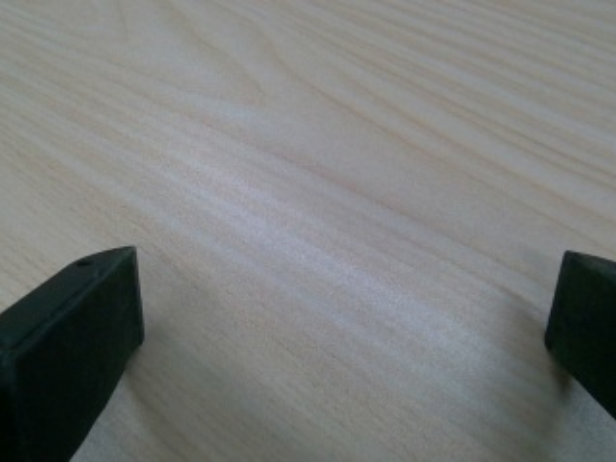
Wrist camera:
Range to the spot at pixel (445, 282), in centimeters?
10.3 cm
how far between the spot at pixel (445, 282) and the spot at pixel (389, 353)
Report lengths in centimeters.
2.3 cm
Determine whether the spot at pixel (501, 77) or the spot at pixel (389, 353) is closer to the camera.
the spot at pixel (389, 353)
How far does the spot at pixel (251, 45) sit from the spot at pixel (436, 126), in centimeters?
6.7 cm
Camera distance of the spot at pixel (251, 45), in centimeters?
14.1 cm
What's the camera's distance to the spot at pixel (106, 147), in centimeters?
12.0 cm
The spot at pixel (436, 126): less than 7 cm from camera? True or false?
false
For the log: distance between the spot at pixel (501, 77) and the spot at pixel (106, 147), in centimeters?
12.4 cm
